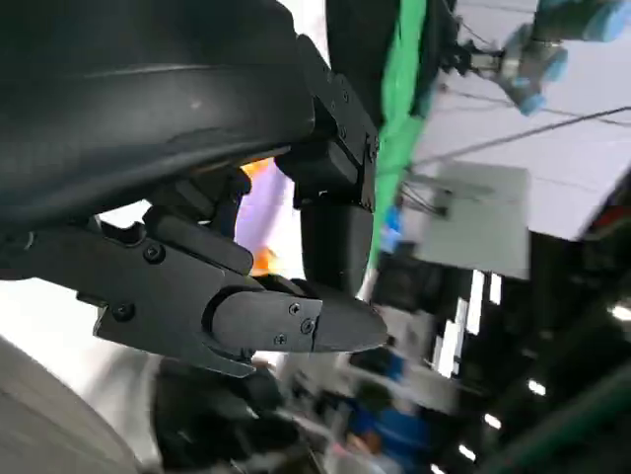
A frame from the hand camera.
<question>What distance separates the spot at 469,399 from the camera in centimeters? Tell me briefly.</question>
<answer>Roughly 474cm from the viewpoint.</answer>
<question>what's the real distance the spot at 499,440 to the spot at 79,339
Report lengths in centimeters. Answer in a sentence.</question>
<answer>It comes to 470cm.</answer>
<question>The spot at 79,339 vs the spot at 499,440, which is nearer the lens? Answer in a sentence.</question>
<answer>That's the spot at 79,339.</answer>
<question>the depth at the spot at 320,23 in centimeters? Tell me briefly.</question>
<answer>Maybe 52cm.</answer>
<question>Where along the depth axis is the spot at 487,137, counting from the camera in centimeters? Answer in a sentence.</question>
<answer>It's roughly 189cm from the lens.</answer>
